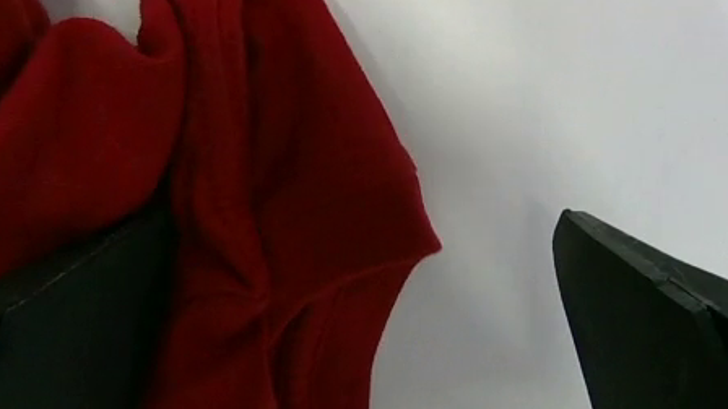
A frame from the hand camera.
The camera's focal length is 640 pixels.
the red cloth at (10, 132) lateral displacement relative to the gripper ... Left 5.9cm.
